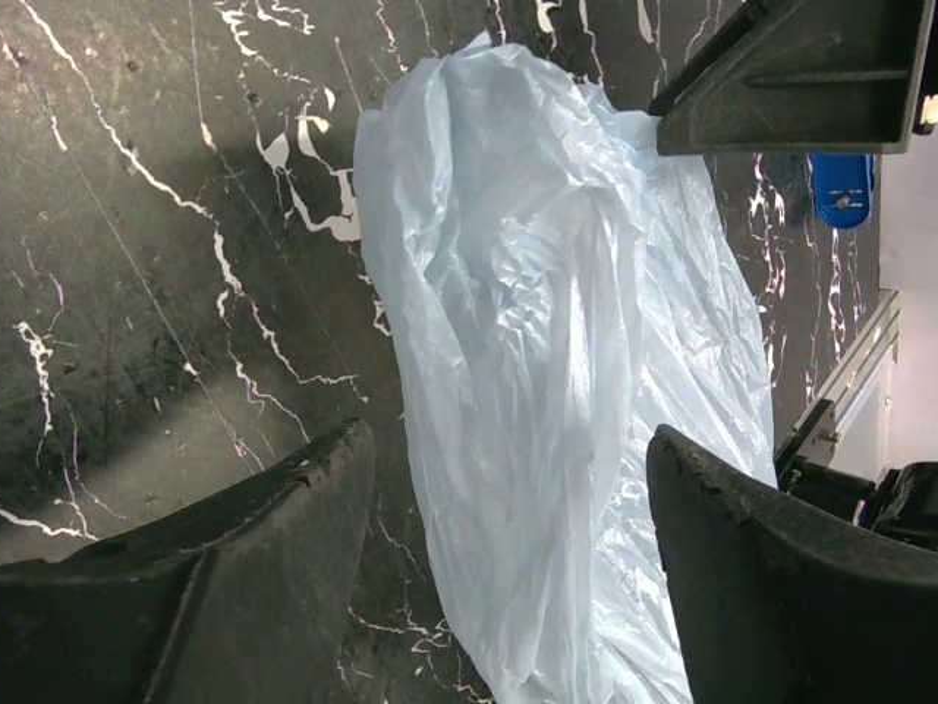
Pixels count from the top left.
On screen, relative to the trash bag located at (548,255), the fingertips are lower.
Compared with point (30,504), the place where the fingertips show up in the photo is higher.
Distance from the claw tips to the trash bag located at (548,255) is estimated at 5 cm.
